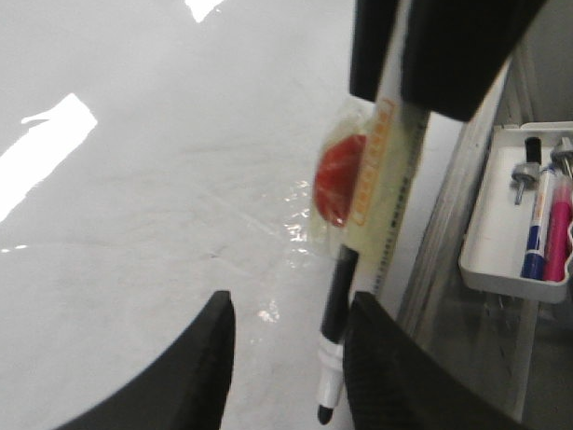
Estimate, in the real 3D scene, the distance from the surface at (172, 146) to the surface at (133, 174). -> 2.6 cm
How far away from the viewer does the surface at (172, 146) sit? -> 23.8 cm
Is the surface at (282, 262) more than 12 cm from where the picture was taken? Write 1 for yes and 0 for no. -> 1
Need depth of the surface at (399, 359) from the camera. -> 8.4 cm
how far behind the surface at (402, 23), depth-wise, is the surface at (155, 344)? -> 8.2 cm
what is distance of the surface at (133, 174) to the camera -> 22.5 cm
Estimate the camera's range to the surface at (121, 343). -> 19.2 cm
